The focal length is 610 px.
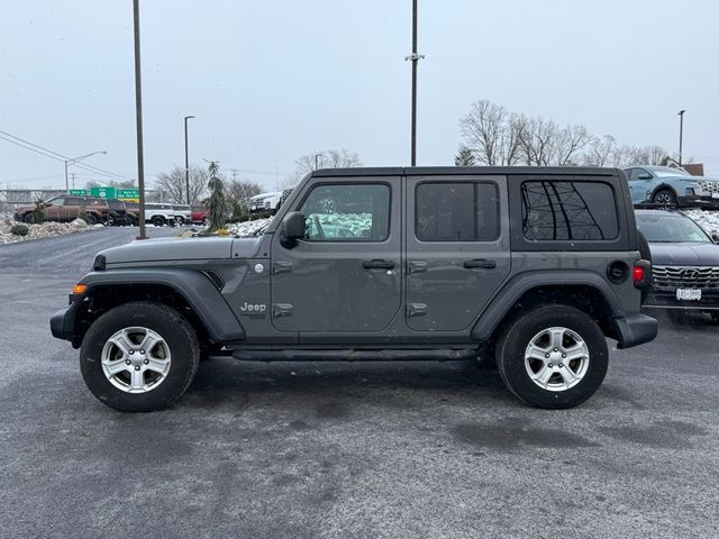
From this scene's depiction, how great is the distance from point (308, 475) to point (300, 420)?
1.01m

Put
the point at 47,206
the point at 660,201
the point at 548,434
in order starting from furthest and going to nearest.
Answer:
the point at 47,206 → the point at 660,201 → the point at 548,434

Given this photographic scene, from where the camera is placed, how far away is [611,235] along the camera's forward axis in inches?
195

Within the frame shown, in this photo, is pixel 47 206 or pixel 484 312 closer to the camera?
pixel 484 312

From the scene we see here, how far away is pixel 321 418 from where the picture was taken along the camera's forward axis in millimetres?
4734

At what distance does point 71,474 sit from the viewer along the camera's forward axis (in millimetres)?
3691

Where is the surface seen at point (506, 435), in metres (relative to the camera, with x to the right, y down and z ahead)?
(1.05, 1.19, 4.38)

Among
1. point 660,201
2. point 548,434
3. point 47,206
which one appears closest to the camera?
point 548,434

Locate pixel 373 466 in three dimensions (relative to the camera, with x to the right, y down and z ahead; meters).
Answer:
(0.09, 1.23, 3.81)

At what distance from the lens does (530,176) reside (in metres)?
4.99

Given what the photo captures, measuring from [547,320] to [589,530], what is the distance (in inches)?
79.4

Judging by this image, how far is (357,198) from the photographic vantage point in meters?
4.93

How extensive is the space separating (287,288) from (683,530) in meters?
3.04

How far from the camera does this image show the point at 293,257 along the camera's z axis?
480 centimetres

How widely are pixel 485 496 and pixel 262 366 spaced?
3.40 m

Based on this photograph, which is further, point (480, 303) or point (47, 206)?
point (47, 206)

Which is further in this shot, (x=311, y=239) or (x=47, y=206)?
(x=47, y=206)

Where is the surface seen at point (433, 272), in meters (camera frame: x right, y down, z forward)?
(0.58, 0.02, 4.83)

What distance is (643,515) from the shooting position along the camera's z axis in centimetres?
320

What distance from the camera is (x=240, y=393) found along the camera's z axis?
17.7ft

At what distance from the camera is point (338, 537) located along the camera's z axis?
2988 millimetres

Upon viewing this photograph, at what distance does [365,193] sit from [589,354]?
2.19 meters

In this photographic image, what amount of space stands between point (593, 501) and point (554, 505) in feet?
0.79
